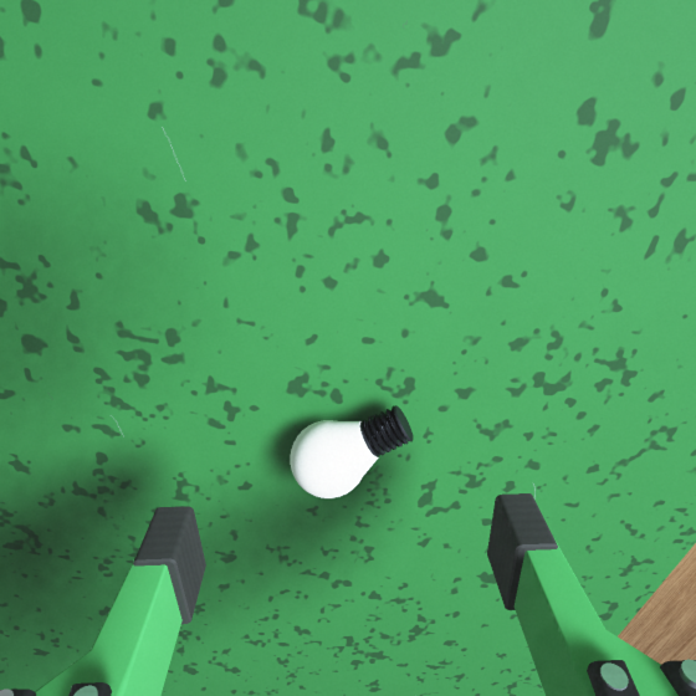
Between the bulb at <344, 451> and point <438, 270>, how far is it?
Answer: The segment joining point <438, 270> and the bulb at <344, 451> has a length of 6.6 cm.
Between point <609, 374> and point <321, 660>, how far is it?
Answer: The segment joining point <321, 660> and point <609, 374> has a length of 20.8 cm.
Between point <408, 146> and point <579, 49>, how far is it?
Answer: The segment joining point <579, 49> and point <408, 146> has a length of 4.9 cm.
